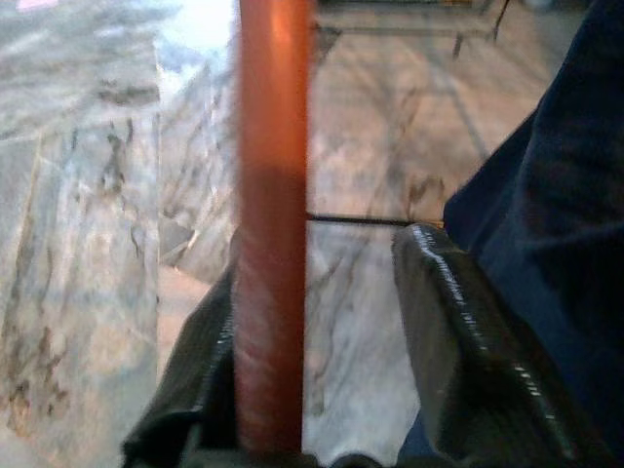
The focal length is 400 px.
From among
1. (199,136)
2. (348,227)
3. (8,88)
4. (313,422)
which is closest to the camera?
(313,422)

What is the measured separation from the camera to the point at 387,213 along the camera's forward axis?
853mm

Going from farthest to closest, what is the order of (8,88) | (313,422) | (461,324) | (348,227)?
(8,88)
(348,227)
(313,422)
(461,324)

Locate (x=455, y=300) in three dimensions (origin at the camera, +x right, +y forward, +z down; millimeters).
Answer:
(24, 66, 11)

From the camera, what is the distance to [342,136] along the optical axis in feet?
3.136

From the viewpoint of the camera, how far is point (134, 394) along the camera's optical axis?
2.323 feet

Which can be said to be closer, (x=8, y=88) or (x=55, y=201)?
(x=55, y=201)

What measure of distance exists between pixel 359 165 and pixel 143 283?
1.749 feet

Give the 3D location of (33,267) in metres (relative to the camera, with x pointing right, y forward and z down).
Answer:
(-0.592, 0.837, 0.072)

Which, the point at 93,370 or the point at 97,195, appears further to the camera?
the point at 97,195

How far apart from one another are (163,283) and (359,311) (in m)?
0.400

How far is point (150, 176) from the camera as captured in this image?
3.046 feet

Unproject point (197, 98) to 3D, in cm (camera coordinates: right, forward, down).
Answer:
(-30.2, 103.7, -35.5)

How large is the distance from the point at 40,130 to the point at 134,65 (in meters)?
0.302

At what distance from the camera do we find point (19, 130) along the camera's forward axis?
1.015 meters

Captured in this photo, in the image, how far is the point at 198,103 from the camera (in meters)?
1.030

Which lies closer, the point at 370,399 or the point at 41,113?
the point at 370,399

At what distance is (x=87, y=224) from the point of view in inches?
34.51

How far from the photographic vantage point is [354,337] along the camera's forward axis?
2.419 feet

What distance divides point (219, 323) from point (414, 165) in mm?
892

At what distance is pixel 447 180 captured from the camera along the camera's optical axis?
2.894 feet

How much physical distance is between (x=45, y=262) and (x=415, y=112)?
3.001 ft
